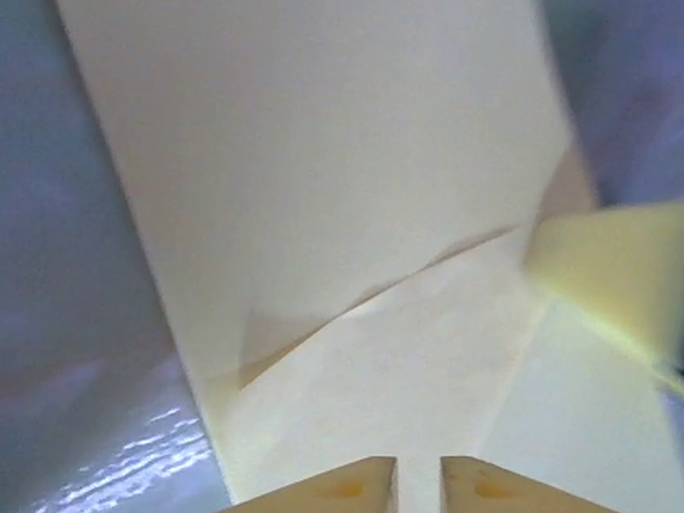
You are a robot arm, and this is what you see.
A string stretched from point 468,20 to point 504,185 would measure 3.9 centimetres.
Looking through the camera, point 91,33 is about 9.1 centimetres away.
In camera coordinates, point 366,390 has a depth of 13.6 centimetres.
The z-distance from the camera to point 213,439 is 11.5 centimetres.
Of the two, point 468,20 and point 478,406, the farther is point 478,406.
